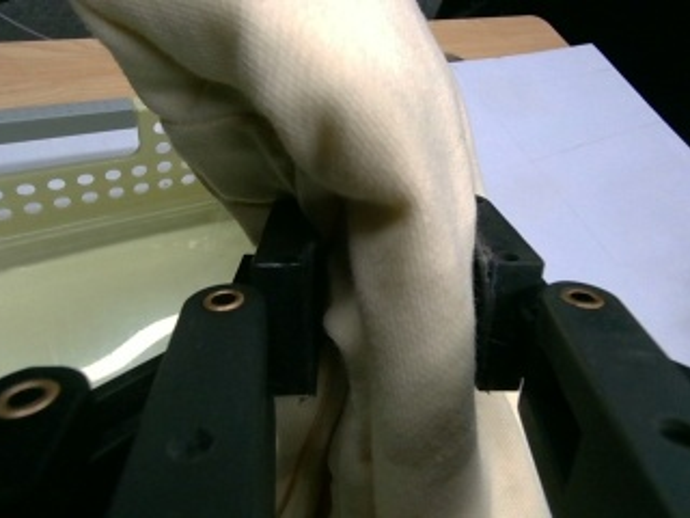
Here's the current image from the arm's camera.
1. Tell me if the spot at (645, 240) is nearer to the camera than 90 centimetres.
Yes.
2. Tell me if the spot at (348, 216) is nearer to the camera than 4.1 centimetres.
No.
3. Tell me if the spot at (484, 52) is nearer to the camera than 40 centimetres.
No.
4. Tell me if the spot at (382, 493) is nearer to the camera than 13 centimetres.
Yes.
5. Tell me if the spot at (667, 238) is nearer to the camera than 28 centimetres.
No.
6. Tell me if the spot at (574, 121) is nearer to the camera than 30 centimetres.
No.
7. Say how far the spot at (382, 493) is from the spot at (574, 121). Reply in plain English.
It comes to 56.7 centimetres.
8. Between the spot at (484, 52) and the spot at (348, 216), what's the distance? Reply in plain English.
Roughly 59.6 centimetres in a straight line.
